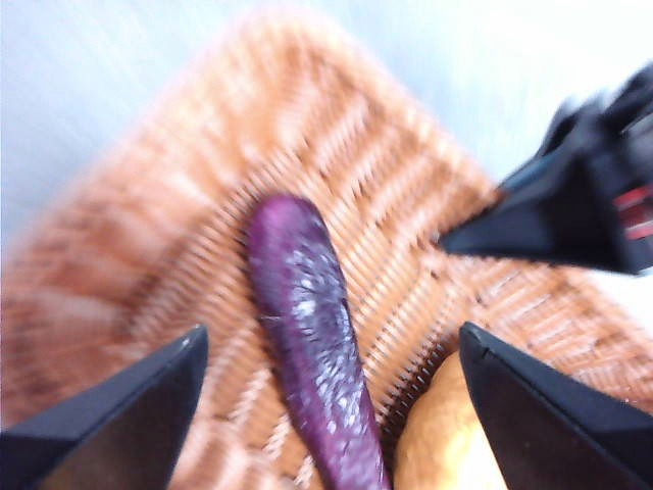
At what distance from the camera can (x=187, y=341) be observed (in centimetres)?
10.3

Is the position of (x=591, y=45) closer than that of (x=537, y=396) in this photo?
No

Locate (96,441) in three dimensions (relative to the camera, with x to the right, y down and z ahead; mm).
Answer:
(-34, 28, 67)

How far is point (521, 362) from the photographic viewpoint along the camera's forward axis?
92 millimetres

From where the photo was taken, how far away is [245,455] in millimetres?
54

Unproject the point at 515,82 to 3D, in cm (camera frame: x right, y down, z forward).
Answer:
(16.8, -15.2, 43.3)

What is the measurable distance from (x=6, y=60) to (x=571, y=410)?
0.382 metres

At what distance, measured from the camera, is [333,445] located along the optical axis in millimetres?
213

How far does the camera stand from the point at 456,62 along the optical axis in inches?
16.41

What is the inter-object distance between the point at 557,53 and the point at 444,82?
0.492 feet

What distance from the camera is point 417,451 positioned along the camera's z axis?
0.179 feet

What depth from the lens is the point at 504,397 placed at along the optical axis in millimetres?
95

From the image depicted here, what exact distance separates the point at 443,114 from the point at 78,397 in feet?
1.205

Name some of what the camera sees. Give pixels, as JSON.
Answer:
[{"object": "eggplant", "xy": [305, 338]}]

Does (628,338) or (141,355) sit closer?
(141,355)

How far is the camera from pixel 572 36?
1.586ft

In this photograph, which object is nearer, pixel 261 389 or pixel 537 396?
pixel 537 396
